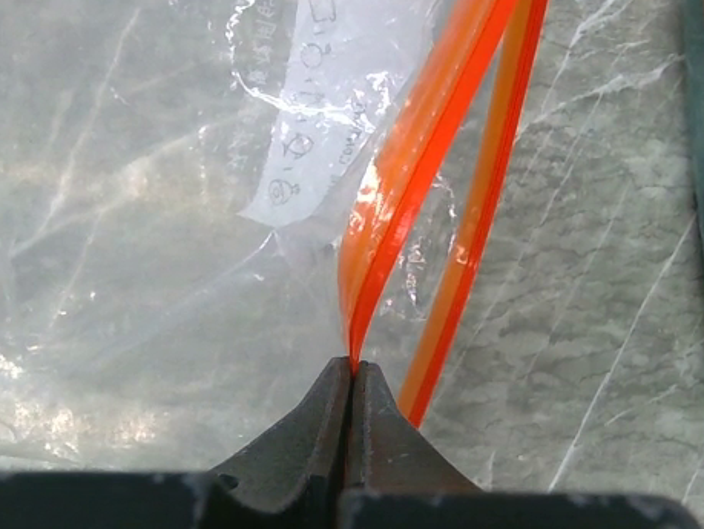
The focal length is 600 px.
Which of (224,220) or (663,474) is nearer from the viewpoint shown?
(224,220)

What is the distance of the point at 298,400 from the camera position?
290 millimetres

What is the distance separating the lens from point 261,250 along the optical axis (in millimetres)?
289

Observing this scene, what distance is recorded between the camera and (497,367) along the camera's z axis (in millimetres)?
303

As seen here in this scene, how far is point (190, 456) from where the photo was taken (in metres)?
0.283

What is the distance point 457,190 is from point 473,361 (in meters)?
0.086

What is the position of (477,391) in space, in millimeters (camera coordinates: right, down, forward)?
(64, 65, 301)

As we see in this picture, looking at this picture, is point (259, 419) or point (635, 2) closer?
point (259, 419)

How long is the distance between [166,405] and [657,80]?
11.81 inches

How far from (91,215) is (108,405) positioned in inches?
3.45

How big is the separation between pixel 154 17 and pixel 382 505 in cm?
29.6

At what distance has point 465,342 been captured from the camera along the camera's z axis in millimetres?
301

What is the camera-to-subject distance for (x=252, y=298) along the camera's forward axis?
288 millimetres

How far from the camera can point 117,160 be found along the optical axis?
0.281 meters

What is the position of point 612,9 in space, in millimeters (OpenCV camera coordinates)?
(136, -132, 312)

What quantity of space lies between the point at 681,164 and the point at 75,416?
33.1 cm

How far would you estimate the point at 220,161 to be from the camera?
28.7 cm

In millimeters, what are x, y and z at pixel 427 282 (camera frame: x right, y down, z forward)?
(38, 9, 298)

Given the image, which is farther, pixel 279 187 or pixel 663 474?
pixel 663 474

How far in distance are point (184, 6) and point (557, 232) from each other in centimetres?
21.0

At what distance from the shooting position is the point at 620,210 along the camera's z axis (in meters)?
0.312
